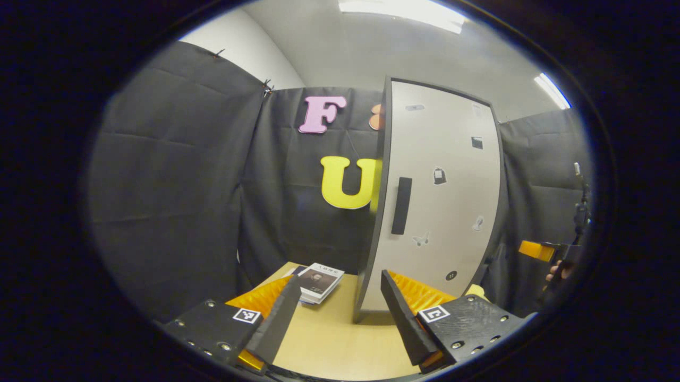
(1) How far is the black vertical handle from where the picture was taken? Measure in centimetres. No need to be exact. If something is missing from the image, reply 'not visible'.
Solution: It's roughly 36 centimetres from the lens.
(2) Find which of the spot at pixel (414, 305) and the spot at pixel (446, 281) lies farther from the camera.
Solution: The spot at pixel (446, 281), it's more distant.
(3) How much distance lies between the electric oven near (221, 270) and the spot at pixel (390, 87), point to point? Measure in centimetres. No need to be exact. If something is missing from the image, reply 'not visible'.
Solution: not visible
